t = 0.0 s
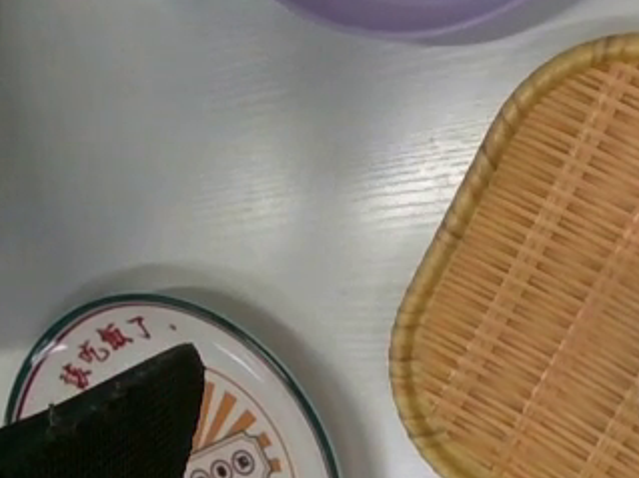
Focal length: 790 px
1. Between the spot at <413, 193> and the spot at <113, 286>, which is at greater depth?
The spot at <113, 286>.
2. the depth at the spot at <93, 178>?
42 cm.
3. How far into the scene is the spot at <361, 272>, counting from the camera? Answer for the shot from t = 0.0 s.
35 cm.
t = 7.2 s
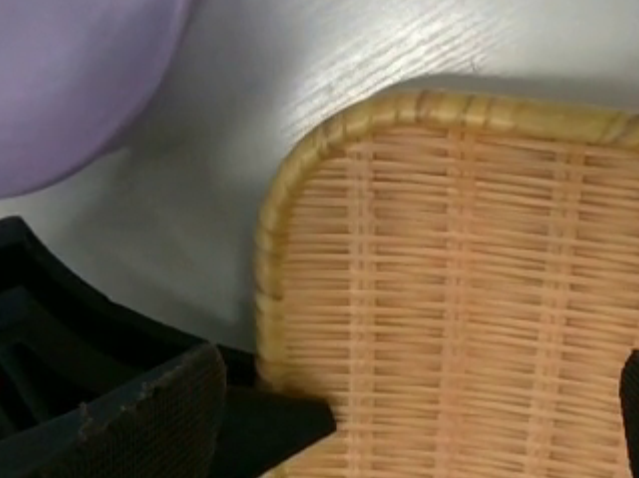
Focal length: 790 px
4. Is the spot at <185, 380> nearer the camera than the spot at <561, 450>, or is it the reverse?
The spot at <185, 380>.
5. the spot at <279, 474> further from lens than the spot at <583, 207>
Yep.
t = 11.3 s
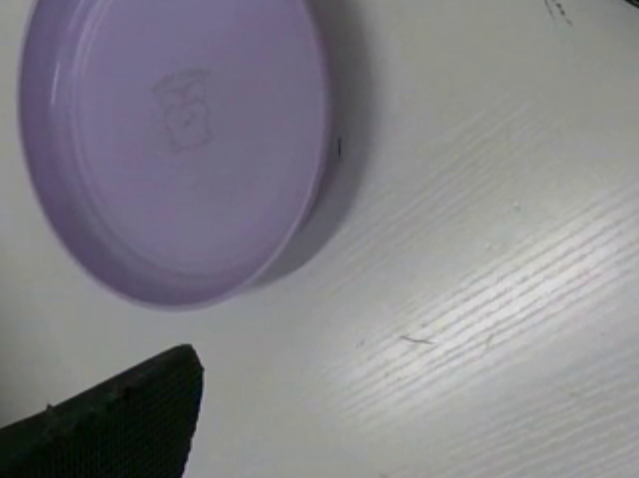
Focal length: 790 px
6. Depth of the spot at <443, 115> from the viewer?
34 cm.
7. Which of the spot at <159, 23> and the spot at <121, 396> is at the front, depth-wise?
The spot at <121, 396>.
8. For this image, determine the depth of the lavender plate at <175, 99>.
42 cm.
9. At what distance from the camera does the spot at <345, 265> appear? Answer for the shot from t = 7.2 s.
27 cm.
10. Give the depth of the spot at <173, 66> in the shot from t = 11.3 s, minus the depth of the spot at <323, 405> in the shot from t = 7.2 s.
14 cm.
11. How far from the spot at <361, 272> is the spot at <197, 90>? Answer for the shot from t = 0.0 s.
12 cm.
